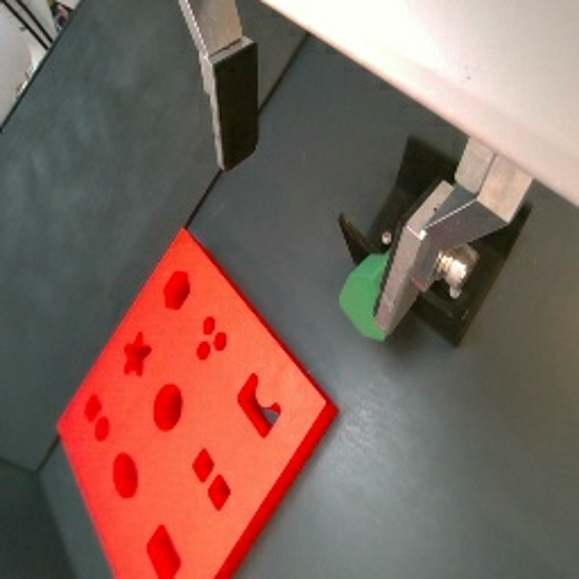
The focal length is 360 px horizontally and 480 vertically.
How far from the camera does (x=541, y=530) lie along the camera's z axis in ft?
0.886

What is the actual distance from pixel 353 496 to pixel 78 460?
0.299 m

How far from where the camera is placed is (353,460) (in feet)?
1.088

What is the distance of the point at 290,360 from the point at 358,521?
12.4 cm

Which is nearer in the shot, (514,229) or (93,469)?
(514,229)

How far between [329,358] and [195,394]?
0.137 meters

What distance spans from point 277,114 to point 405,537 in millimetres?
391

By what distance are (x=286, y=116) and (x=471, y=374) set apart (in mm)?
318

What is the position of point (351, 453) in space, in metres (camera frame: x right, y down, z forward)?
(0.065, 0.115, 0.334)

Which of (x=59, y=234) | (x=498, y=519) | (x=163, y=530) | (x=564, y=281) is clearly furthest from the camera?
(x=59, y=234)

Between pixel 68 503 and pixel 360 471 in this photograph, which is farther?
pixel 68 503

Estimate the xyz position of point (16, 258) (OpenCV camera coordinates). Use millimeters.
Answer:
(-319, -30, 421)

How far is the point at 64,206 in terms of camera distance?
0.427m

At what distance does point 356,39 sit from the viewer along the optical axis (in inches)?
3.05

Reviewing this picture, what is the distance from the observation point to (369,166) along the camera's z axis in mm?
400

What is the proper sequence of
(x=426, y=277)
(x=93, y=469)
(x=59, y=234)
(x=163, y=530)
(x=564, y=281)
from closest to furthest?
(x=426, y=277) → (x=564, y=281) → (x=163, y=530) → (x=93, y=469) → (x=59, y=234)

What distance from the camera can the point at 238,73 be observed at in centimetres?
12.5

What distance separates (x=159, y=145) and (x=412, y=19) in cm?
43.2

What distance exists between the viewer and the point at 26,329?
436mm

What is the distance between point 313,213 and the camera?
41.2 centimetres

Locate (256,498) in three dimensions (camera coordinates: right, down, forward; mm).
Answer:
(-23, 134, 306)

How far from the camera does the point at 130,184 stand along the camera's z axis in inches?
17.47

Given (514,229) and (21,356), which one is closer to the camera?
(514,229)
